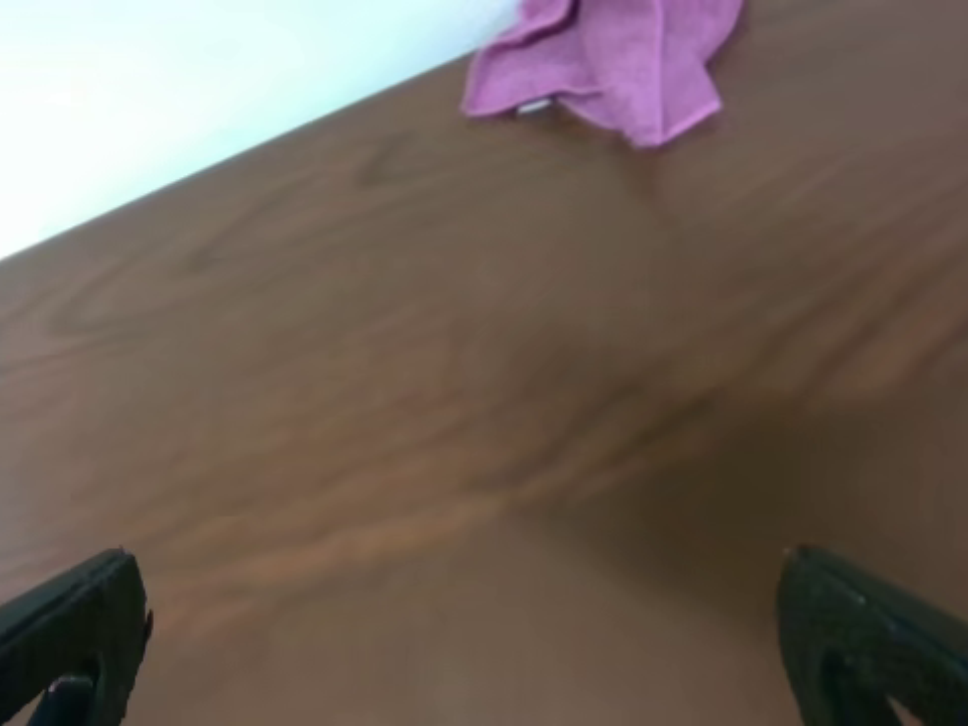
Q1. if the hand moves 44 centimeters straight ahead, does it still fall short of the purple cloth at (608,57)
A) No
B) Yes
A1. A

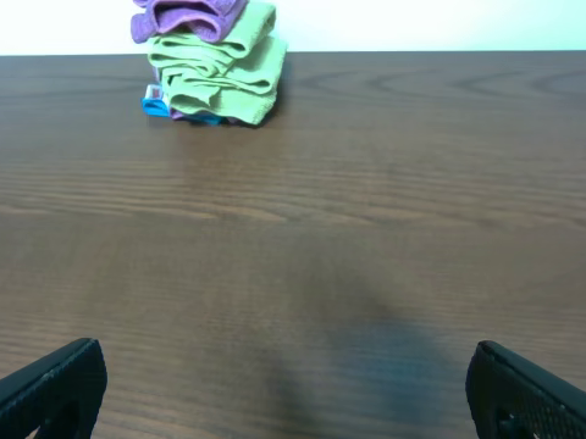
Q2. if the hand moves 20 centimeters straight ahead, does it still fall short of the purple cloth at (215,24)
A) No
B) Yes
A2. B

